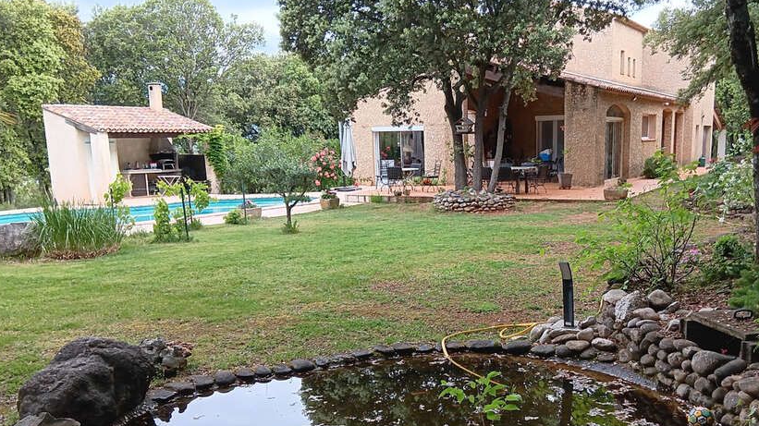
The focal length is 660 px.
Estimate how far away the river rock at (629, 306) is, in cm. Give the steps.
Opposite edges: (641, 294), (614, 320)
True size ≈ 34.0 cm
Apparent size = √((641 - 614)² + (320 - 294)²) = 37 px
Distance = focal length × true size / apparent size = 660 × 34.0 / 37 = 606.5 cm
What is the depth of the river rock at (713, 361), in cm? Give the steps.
Opposite edges: (691, 360), (731, 360)
True size ≈ 28.8 cm
Apparent size = 731 - 691 = 40 px
Distance = focal length × true size / apparent size = 660 × 28.8 / 40 = 475.2 cm
